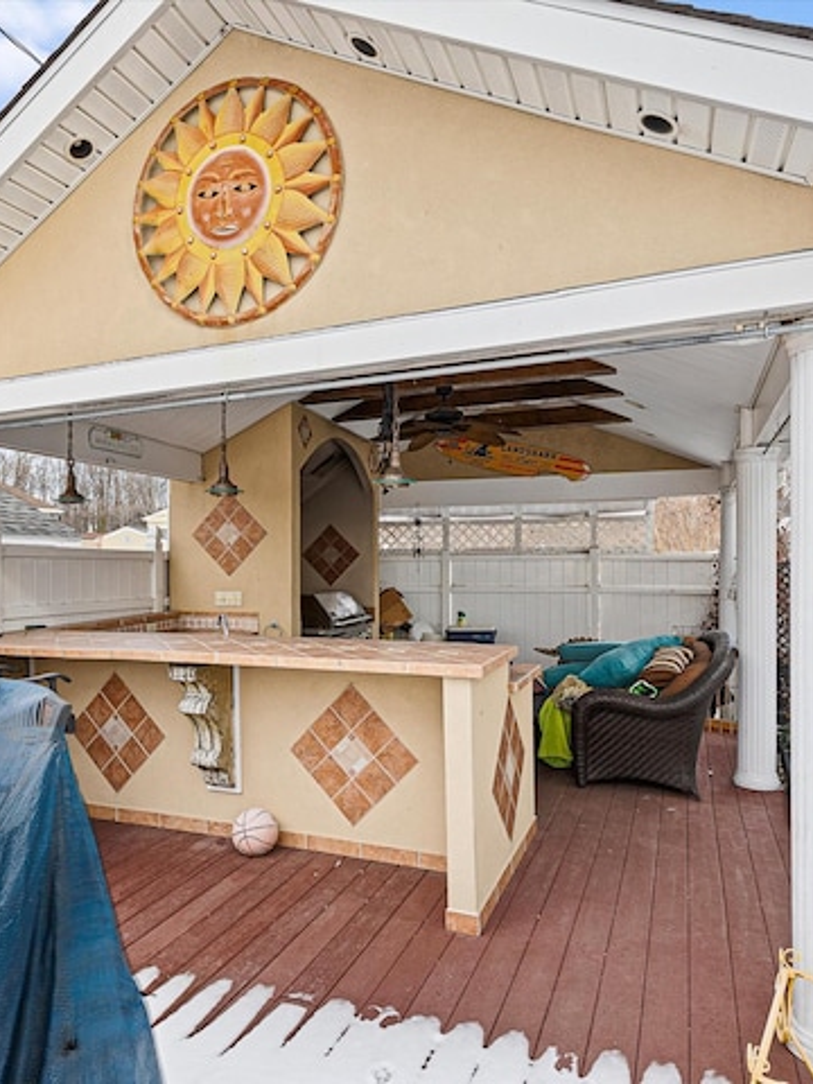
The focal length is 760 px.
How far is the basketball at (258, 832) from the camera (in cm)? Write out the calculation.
Endpoints: (230, 832), (280, 832)
Physical size ≈ 28.1 cm
Apparent size = 280 − 230 = 50 px
Distance from the camera = focal length × physical size ÷ apparent size = 760 × 28.1 ÷ 50 = 427.1 cm
